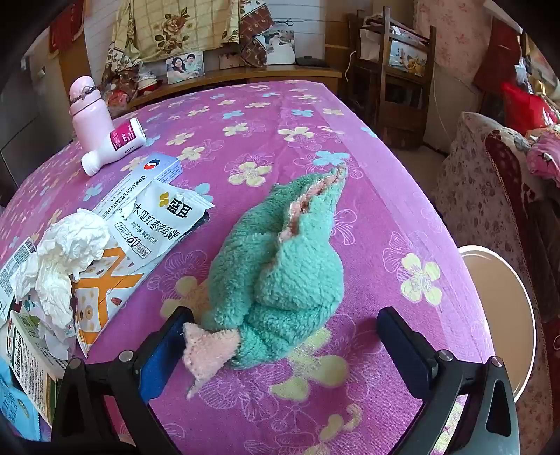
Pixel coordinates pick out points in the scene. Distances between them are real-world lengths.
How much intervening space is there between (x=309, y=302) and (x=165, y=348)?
0.217ft

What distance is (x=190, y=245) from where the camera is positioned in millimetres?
144

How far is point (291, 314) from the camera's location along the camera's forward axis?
79mm

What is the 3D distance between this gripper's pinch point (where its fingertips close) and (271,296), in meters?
0.06

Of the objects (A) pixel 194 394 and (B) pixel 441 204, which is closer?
(A) pixel 194 394

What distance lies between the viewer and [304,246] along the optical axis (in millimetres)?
76

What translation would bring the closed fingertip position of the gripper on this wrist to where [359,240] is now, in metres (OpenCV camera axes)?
(0.053, -0.042, 0.014)

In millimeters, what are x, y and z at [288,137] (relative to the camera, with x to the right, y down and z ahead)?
(7, -134, 236)

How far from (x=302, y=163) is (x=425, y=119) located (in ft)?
4.38

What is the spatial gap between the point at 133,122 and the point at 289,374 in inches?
13.94

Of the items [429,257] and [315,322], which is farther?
[429,257]

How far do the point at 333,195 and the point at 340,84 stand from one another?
5.350ft

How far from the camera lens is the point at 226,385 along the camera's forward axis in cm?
9.1

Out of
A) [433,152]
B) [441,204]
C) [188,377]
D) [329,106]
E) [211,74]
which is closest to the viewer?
[188,377]

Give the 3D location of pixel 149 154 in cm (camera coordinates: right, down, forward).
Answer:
(-18.6, -13.1, 23.9)

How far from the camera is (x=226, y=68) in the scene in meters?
1.06

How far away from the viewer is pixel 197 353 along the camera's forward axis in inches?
2.69

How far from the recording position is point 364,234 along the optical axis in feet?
0.48

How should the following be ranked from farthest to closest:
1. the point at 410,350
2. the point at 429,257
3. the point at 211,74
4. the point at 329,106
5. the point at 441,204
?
the point at 211,74 → the point at 441,204 → the point at 329,106 → the point at 429,257 → the point at 410,350

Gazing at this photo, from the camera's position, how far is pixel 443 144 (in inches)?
40.31

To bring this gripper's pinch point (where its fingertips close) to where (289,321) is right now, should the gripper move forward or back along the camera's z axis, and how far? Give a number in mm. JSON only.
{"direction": "back", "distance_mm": 50}

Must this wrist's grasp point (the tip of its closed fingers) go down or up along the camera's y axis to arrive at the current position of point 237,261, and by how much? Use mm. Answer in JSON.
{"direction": "up", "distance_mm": 32}

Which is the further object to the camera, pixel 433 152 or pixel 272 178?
pixel 433 152

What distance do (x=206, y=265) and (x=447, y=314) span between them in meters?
0.16

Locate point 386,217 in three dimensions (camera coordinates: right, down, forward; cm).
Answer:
(8.4, -2.5, 15.7)

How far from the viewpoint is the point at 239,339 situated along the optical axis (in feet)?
0.26

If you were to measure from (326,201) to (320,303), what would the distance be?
0.05 meters
